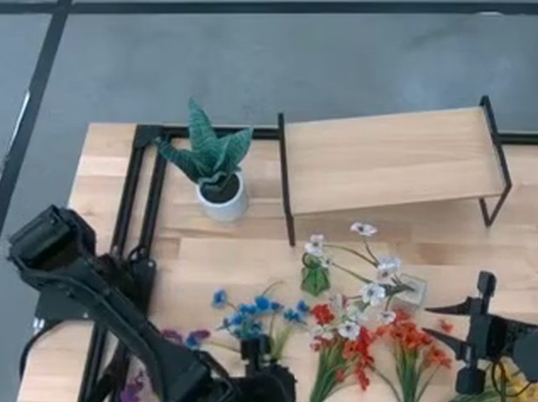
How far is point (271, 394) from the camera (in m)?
0.773
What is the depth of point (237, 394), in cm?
76.6
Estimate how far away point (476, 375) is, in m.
0.793
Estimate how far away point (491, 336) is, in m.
0.749
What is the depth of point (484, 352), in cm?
74.1
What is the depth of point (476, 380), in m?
0.793
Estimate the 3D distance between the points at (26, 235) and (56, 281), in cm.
7.9
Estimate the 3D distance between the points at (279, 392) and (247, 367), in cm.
10.9
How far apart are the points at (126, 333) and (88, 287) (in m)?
0.072
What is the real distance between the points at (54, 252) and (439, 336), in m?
0.553
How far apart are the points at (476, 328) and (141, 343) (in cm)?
44.4
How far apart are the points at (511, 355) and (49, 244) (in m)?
0.637
